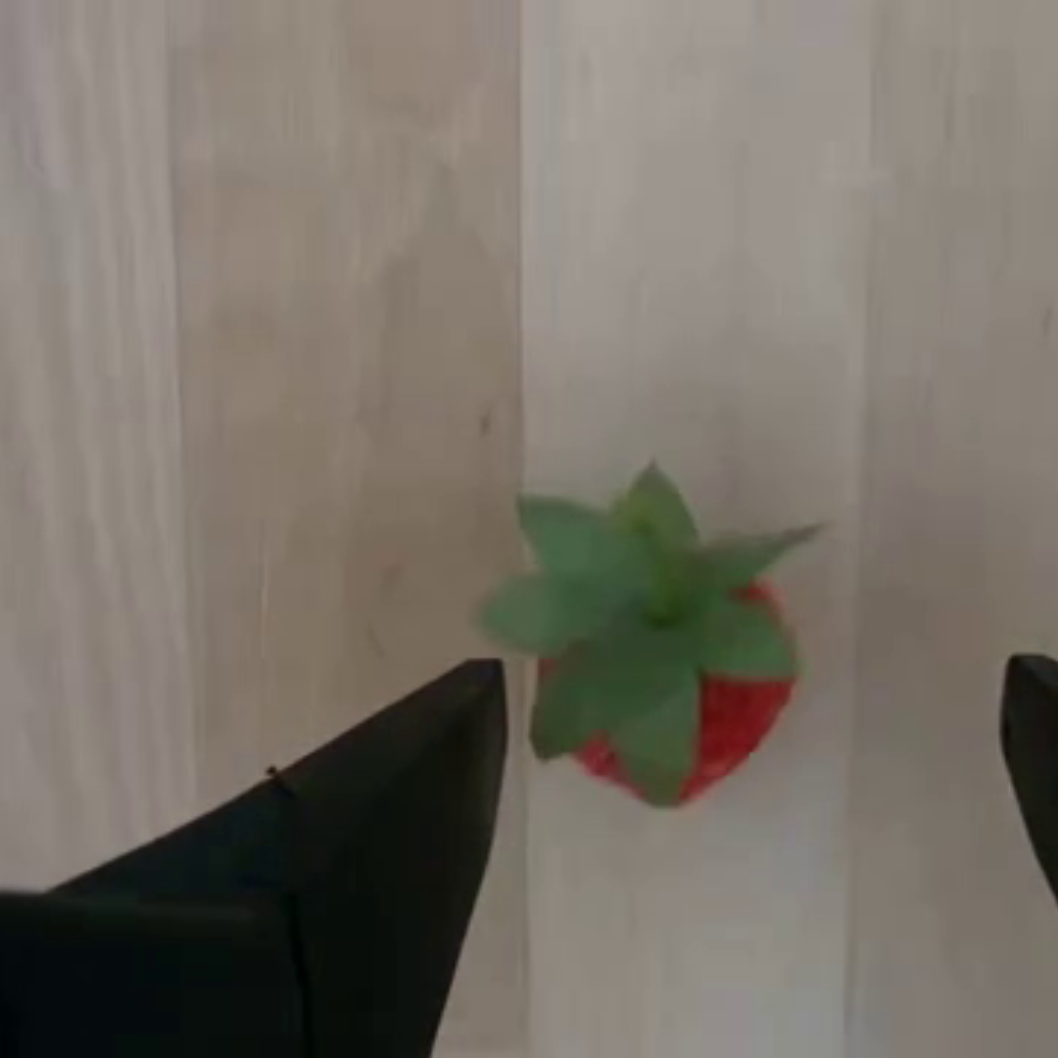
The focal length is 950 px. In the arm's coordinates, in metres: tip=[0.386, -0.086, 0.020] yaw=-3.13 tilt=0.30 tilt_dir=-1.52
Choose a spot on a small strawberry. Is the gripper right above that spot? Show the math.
Small strawberry: pixel (656, 662)
Going straight down, the gripper lands at: (748, 690)
Offset right in the image ~ -0.011 m
Offset up in the image ~ 0.004 m
Image right, in the arm's axes = (cos(yaw), sin(yaw)) = (cos(-3.13), sin(-3.13)) = (-1.000, -0.012)
Image up, in the arm's axes = (-sin(yaw), cos(yaw)) = (0.012, -1.000)
Move = offset right * image right + offset up * image up = -0.011 * (-1.000, -0.012) + 0.004 * (0.012, -1.000) = (0.011, -0.004) m
Goal = tip + move = (0.386, -0.086) + (0.011, -0.004) = (0.397, -0.090) m
Distance to move = sqrt(0.011**2 + (-0.004)**2) = 0.012 m
Lined up (within 0.02 m)? 0.012 < 0.02, so yes
